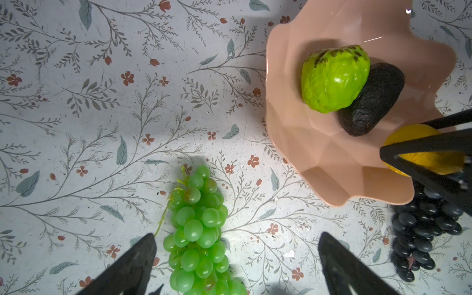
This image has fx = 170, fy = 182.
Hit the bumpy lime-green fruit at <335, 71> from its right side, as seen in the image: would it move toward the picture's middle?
Yes.

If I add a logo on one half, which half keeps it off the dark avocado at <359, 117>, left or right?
Left.

